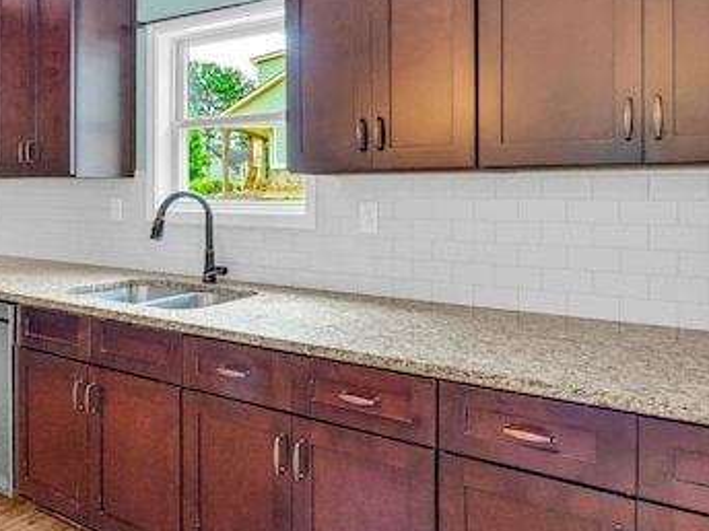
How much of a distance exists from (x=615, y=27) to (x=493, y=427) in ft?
3.38

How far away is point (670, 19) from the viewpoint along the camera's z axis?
4.55ft

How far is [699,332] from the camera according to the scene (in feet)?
5.74

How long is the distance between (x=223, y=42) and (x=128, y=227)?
1076 mm

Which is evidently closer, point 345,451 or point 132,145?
point 345,451

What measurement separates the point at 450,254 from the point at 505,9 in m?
0.89

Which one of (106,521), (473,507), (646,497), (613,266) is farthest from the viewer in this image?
(106,521)

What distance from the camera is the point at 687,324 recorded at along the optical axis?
1.78 meters

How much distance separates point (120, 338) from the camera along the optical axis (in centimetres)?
219

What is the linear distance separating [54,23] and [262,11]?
1040 mm

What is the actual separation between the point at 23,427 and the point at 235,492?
117 centimetres

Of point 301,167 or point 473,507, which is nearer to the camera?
point 473,507

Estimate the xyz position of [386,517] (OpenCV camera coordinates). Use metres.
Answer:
(0.09, 0.64, 1.64)

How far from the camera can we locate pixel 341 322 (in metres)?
1.95

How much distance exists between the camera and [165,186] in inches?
120

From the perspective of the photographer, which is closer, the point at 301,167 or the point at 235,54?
the point at 301,167

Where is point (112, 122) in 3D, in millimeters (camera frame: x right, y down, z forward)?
(-1193, -718, 2998)

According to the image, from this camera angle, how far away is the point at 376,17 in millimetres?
1850

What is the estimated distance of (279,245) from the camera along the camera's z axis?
8.70 feet

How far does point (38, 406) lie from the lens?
99.1 inches

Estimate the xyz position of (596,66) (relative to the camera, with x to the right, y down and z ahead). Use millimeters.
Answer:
(630, -517, 1500)

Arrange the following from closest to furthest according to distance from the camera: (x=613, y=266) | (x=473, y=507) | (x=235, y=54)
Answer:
(x=473, y=507) → (x=613, y=266) → (x=235, y=54)

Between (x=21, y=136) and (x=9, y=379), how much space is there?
1226 mm
